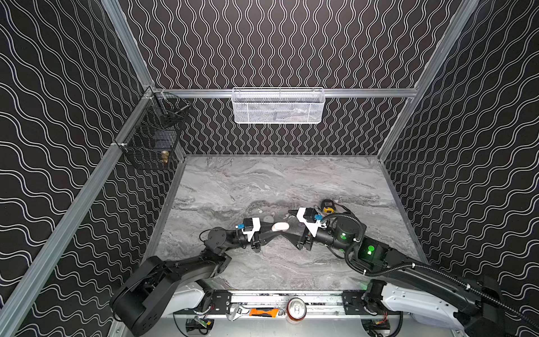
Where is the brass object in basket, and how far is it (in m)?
(164, 153), 0.838 m
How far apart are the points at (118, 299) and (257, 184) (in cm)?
74.5
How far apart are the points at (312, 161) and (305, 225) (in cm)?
69.8
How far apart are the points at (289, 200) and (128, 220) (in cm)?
68.6
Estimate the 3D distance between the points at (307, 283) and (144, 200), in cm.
77.0
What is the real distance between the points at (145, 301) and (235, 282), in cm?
42.9
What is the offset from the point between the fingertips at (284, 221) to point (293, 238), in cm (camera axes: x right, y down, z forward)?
2.2, 3.5, -6.2
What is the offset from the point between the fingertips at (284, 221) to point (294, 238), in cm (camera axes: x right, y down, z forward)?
2.6, 3.4, -6.4
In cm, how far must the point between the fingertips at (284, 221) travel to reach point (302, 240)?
9.6
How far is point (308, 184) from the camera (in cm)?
110.5
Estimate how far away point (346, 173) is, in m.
1.155
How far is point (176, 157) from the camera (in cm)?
123.9
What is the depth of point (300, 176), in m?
1.142
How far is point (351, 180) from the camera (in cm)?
112.1
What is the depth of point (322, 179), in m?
1.128
